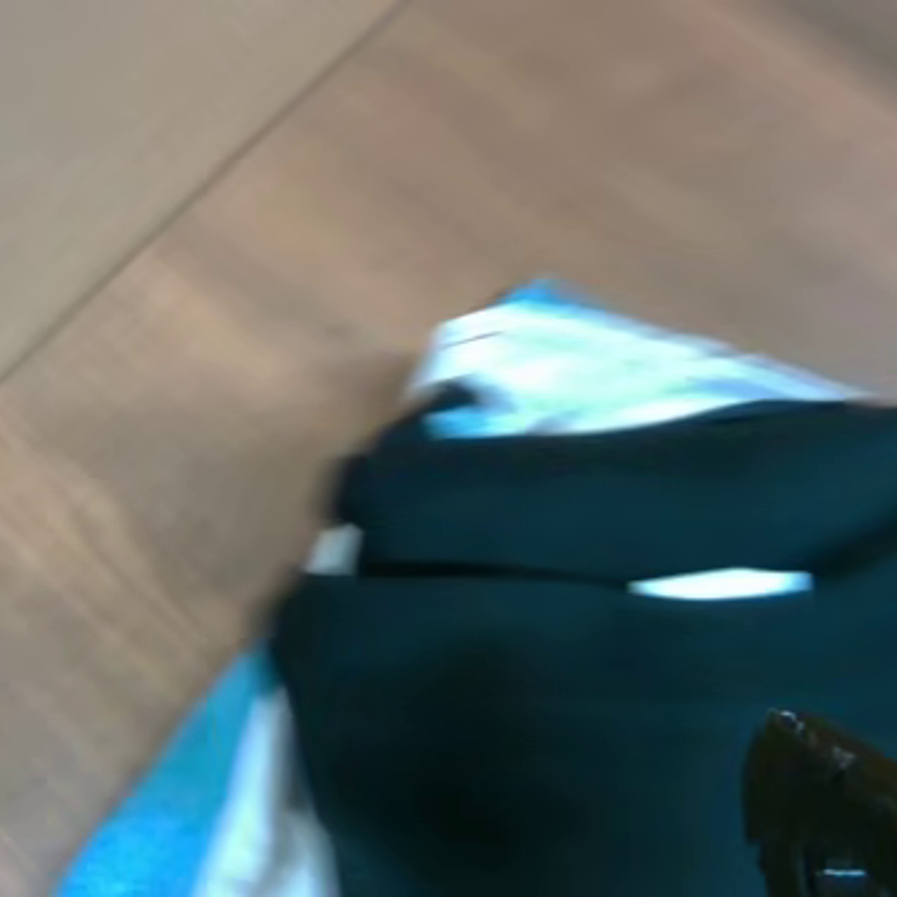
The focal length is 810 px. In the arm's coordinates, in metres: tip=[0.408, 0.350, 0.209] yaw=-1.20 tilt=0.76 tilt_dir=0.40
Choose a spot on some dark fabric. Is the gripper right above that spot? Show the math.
Dark fabric: pixel (634, 676)
Spot straight below the gripper: (380, 714)
Offset right in the picture ≈ 0.057 m
Offset up in the picture ≈ 0.010 m
Picture right, in the arm's axes = (cos(yaw), sin(yaw)) = (cos(-1.20), sin(-1.20)) = (0.362, -0.932)
Picture up, in the arm's axes = (-sin(yaw), cos(yaw)) = (0.932, 0.362)
Move = offset right × picture right + offset up × picture up = 0.057 × (0.362, -0.932) + 0.010 × (0.932, 0.362) = (0.030, -0.050) m
New position = tip + move = (0.408, 0.350) + (0.030, -0.050) = (0.438, 0.300) m
Length of the move = √(0.030² + (-0.050)²) = 0.058 m
Lined up (within 0.02 m)? 0.058 ≥ 0.02, so no
